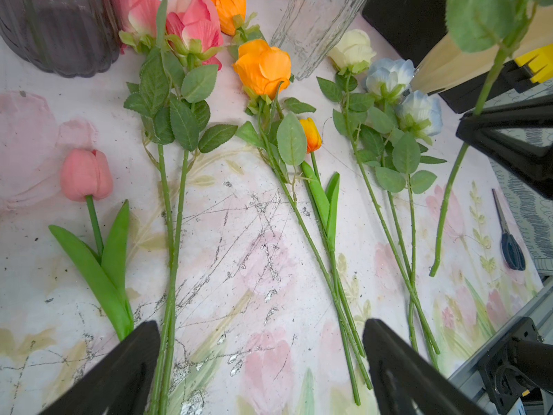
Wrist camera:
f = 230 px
Is the distance from the camera to the point at (414, 154) smaller than the distance from the camera to the point at (51, 275)?
[1] No [2] Yes
=> 1
Is the point at (134, 267) farther from the camera than the point at (242, 118)?
[1] Yes [2] No
=> 2
Estimate depth: the point at (131, 58).
[1] 47.7cm [2] 13.5cm [3] 25.4cm
=> 3
For this image, is the point at (261, 217) less than 60cm away from the camera?
[1] Yes [2] No
=> 1
What's the 3D distance the point at (51, 275) to the point at (242, 118)?
[1] 11.5cm [2] 25.1cm [3] 16.9cm [4] 37.1cm
=> 2
